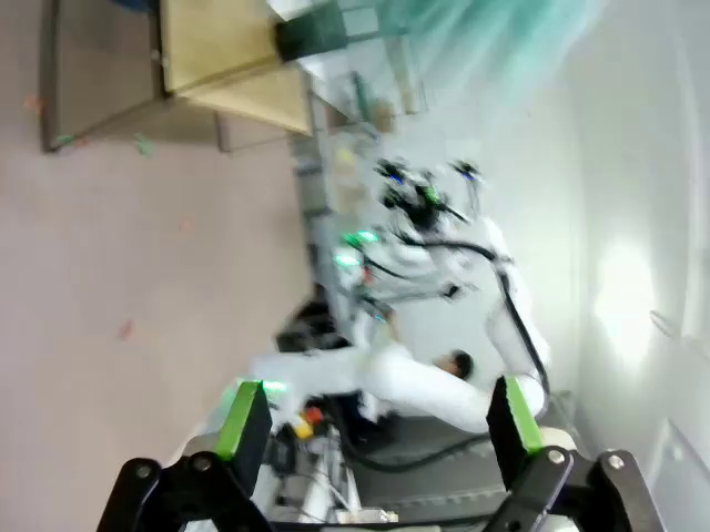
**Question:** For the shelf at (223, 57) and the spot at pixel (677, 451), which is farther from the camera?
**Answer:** the spot at pixel (677, 451)

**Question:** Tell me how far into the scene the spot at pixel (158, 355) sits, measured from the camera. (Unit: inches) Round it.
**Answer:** about 18in

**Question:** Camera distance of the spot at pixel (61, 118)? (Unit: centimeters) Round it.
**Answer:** about 31cm

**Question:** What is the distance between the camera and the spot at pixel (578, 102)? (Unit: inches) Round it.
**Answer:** about 122in

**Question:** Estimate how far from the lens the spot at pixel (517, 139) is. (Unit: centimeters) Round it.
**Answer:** about 345cm

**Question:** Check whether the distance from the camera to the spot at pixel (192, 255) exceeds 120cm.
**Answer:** no

